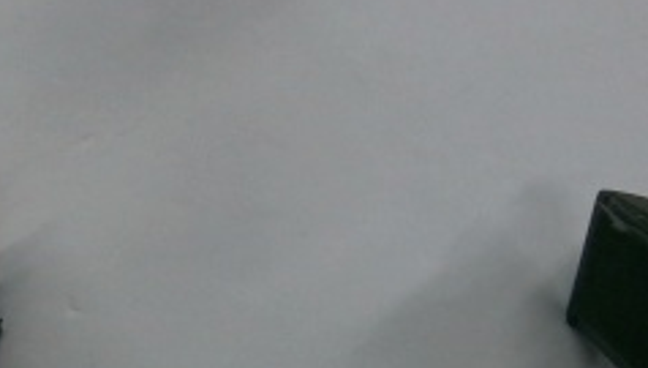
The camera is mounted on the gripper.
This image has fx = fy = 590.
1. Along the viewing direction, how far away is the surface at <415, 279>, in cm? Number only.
10.1
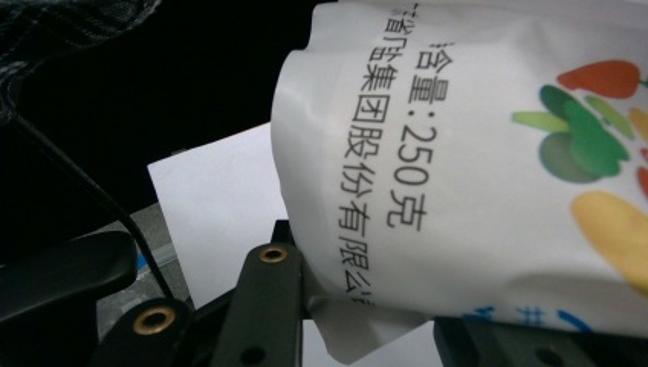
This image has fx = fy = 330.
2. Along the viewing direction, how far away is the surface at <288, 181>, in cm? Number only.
7.6
